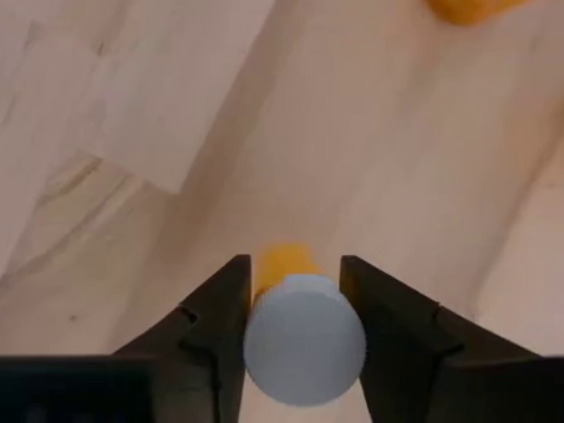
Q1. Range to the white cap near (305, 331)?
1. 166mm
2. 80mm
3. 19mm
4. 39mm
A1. 2.

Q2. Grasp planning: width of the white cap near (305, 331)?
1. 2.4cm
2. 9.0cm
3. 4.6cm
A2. 1.

